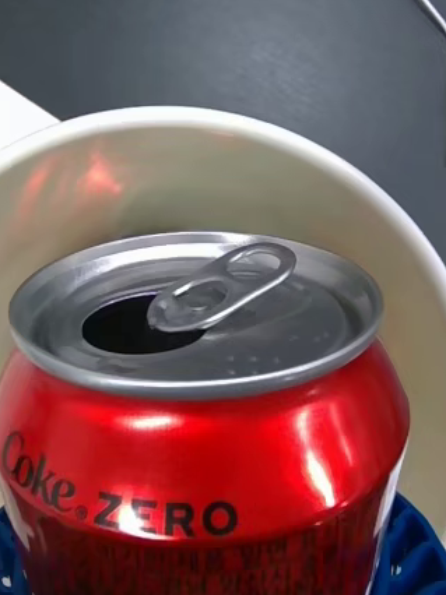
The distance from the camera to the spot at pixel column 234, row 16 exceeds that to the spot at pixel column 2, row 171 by 90.8 centimetres.
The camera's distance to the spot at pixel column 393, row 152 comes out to 110.3 centimetres.
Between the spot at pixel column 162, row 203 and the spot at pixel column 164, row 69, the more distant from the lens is the spot at pixel column 164, row 69.
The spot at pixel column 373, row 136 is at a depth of 109.9 centimetres.
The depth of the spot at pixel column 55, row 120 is 39.0 centimetres.
